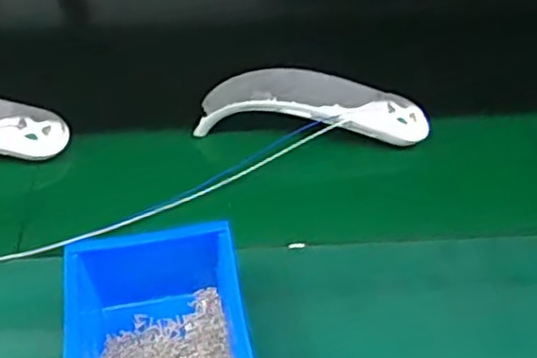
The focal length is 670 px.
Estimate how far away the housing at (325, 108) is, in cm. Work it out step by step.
Edges: (202, 101), (424, 111)
Actual size: about 19.6 cm
Size in pixels = sqrt((424 - 202)^2 + (111 - 101)^2) = 222 px
Distance from the camera = focal length * actual size / size in pixels = 670 * 19.6 / 222 = 59.2 cm
